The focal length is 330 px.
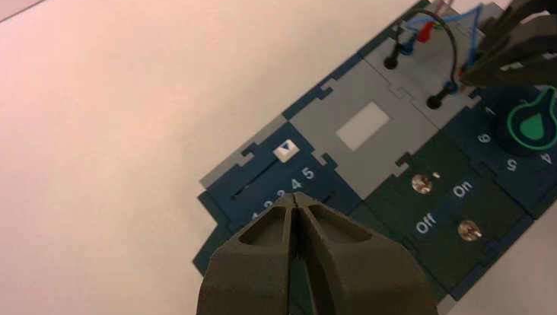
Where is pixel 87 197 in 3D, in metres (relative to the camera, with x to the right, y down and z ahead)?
(-0.227, 0.048, 0.387)

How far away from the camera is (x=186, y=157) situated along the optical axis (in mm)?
395

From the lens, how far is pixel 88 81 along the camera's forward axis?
1.392 ft

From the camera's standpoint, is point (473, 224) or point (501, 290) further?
point (501, 290)

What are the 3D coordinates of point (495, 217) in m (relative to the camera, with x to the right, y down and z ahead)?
(0.186, 0.051, 0.286)

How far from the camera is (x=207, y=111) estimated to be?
1.342ft

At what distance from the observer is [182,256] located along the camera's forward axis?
14.48 inches

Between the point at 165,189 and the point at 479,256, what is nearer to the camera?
the point at 479,256

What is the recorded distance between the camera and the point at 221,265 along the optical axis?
79mm

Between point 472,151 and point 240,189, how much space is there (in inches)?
8.33

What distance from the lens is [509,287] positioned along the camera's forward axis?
13.84 inches

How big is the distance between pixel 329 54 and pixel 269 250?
1.242 feet

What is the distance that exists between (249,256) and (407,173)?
0.807 feet

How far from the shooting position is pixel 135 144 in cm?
40.1

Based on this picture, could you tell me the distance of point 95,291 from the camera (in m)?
0.361

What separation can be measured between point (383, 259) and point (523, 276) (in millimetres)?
376

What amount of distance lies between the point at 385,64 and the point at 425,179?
116 millimetres

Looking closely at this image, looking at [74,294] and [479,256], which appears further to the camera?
[74,294]

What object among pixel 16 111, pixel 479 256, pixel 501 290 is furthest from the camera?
pixel 16 111

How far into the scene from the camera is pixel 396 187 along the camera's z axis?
294 millimetres

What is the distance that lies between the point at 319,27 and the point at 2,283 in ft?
1.598

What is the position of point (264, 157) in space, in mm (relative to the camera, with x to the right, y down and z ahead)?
(-13, 0, 303)

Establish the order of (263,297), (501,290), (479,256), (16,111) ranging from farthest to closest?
(16,111) → (501,290) → (479,256) → (263,297)
